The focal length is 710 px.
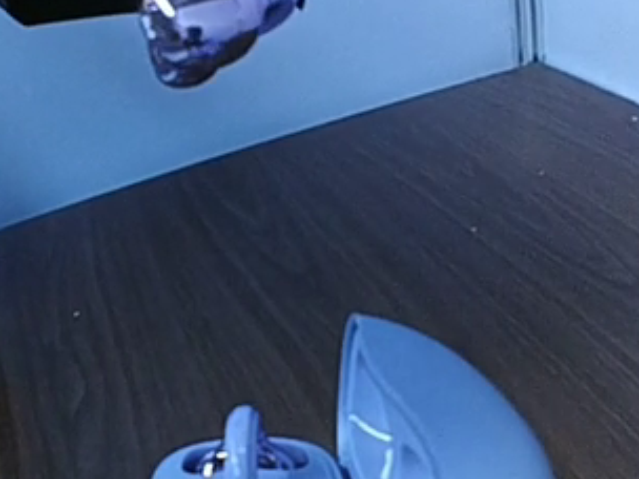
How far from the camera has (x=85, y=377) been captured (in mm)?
462

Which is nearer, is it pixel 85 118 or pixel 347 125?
pixel 85 118

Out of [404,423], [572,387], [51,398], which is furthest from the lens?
[51,398]

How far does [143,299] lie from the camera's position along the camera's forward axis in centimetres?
53.2

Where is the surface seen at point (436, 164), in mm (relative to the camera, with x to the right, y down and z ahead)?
(109, -69, 656)

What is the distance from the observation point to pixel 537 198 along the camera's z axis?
1.903 ft

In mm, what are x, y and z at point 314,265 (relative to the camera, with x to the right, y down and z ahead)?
(-4, 20, 539)

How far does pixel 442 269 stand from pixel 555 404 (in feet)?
0.50

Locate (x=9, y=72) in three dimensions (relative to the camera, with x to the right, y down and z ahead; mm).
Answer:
(-311, -172, 661)

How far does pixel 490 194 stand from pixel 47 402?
0.39 meters

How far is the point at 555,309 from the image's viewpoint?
45.6 centimetres

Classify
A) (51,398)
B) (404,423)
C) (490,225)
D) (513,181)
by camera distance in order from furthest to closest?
(513,181) → (490,225) → (51,398) → (404,423)

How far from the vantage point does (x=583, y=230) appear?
0.53 meters

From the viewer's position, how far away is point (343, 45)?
2.622 ft

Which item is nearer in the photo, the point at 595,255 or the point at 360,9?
the point at 595,255

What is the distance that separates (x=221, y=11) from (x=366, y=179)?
553 millimetres

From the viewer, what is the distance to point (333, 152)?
0.71 meters

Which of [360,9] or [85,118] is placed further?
[360,9]

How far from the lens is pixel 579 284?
1.557 feet

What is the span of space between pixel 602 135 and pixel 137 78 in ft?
1.57

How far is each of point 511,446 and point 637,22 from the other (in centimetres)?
75.1

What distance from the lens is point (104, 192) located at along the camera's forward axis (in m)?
0.76

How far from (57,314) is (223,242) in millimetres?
149
